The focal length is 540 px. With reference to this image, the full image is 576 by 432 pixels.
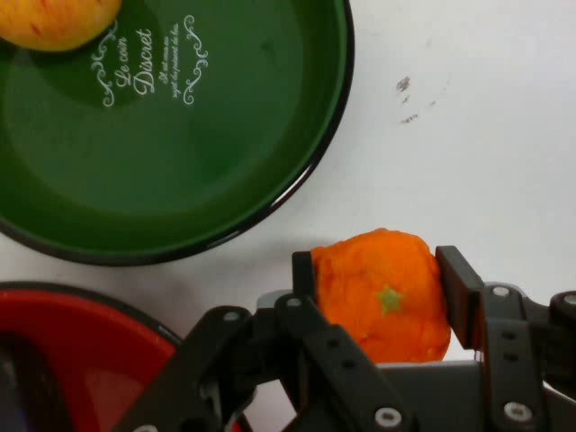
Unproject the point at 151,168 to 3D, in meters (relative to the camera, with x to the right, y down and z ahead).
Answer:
(-0.073, -0.025, 0.290)

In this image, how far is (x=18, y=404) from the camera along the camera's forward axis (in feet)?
0.77

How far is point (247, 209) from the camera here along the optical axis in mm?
259

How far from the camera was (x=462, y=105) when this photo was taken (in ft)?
0.97

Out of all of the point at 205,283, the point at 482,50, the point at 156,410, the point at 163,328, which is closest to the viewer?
the point at 156,410

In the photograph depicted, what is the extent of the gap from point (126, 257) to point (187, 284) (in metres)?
0.04

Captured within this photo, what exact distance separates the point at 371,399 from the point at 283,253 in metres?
0.18

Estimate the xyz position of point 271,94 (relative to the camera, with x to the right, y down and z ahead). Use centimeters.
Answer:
(-0.9, -6.6, 29.6)

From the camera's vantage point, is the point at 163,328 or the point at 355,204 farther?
the point at 355,204

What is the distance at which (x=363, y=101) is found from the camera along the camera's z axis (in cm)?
29.7

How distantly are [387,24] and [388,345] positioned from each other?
20.1cm

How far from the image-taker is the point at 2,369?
0.24 metres

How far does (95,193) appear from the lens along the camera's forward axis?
286mm

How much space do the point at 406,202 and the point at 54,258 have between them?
0.604 ft

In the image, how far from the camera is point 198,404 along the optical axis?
0.11 m

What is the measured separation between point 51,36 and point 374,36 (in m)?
0.17

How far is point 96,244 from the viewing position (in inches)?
10.19

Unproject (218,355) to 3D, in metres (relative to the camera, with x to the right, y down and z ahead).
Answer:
(-0.016, 0.032, 0.124)

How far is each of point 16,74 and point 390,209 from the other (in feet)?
0.71

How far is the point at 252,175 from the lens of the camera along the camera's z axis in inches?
11.13

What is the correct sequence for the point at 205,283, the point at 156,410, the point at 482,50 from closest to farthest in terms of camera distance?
the point at 156,410 → the point at 205,283 → the point at 482,50

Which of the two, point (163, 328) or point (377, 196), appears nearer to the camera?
point (163, 328)
